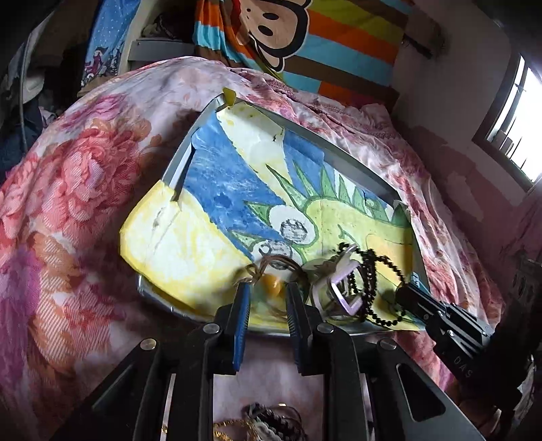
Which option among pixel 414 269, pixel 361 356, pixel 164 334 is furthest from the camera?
pixel 414 269

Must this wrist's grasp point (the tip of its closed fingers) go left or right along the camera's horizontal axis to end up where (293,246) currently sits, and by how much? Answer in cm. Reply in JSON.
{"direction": "right", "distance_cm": 2.4}

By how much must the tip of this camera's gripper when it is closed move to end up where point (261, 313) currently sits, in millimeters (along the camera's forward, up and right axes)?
(0, -16, -4)

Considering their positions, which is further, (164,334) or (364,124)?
(364,124)

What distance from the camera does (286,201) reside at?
216 millimetres

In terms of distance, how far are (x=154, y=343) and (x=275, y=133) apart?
0.883 ft

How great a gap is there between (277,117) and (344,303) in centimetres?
23.8

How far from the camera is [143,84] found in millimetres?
231

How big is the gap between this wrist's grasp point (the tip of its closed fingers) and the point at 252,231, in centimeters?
6.3

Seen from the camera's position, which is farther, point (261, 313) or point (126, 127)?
point (126, 127)

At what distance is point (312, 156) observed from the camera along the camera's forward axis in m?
0.274

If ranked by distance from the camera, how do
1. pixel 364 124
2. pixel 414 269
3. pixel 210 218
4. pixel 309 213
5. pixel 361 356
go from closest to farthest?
1. pixel 361 356
2. pixel 210 218
3. pixel 309 213
4. pixel 414 269
5. pixel 364 124

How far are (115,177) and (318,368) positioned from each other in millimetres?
203

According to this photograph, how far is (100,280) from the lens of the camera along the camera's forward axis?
10.8cm

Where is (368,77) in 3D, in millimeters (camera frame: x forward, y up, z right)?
(1054, 1158, 734)

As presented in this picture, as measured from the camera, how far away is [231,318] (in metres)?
0.085

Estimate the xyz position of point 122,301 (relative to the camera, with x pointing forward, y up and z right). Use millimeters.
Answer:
(105, -41, -93)

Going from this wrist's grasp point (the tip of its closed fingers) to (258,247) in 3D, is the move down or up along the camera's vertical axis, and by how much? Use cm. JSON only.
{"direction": "up", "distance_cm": 2.6}

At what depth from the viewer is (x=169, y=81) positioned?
243 millimetres

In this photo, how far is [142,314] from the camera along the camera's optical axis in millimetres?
106

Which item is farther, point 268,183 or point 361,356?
point 268,183

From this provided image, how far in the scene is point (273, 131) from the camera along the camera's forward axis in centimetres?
25.6

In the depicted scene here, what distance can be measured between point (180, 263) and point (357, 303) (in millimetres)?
134

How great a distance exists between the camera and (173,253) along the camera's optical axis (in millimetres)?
117

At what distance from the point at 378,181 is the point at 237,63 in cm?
103.8

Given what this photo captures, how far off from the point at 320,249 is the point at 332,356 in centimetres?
15.0

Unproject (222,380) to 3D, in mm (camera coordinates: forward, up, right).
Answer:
(107, -91, -28)
